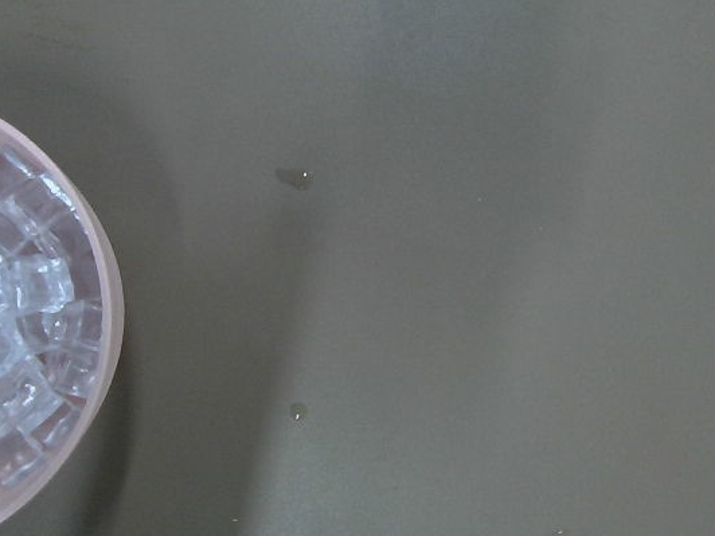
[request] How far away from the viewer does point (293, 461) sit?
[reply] 35.0 centimetres
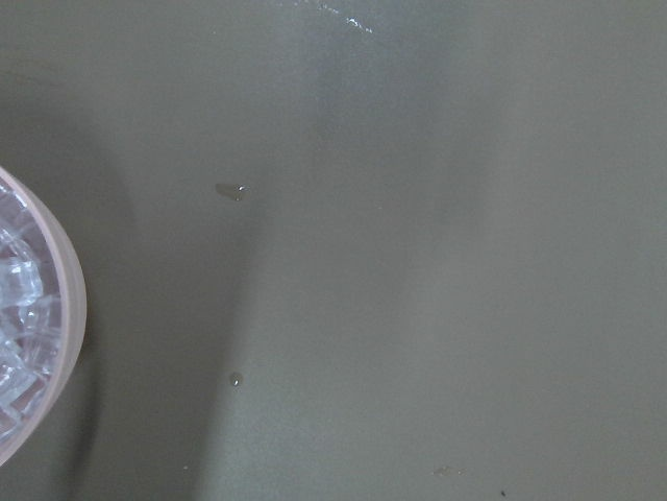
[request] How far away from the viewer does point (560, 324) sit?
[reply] 36.2 centimetres
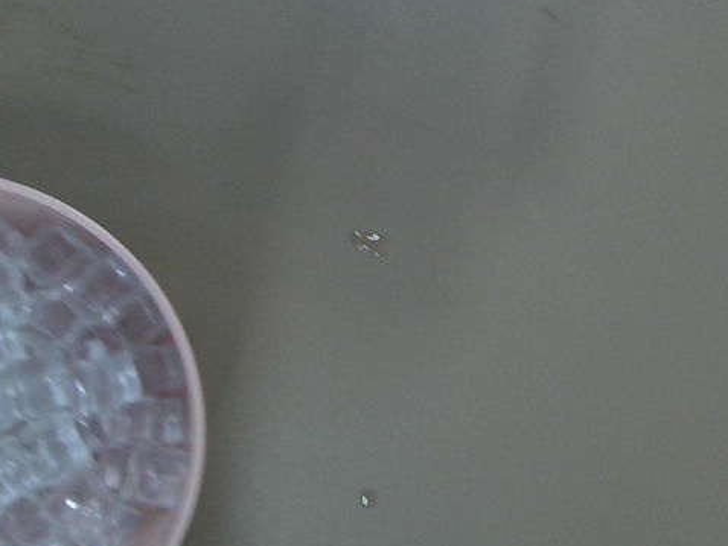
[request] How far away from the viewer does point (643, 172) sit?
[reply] 36.6 centimetres
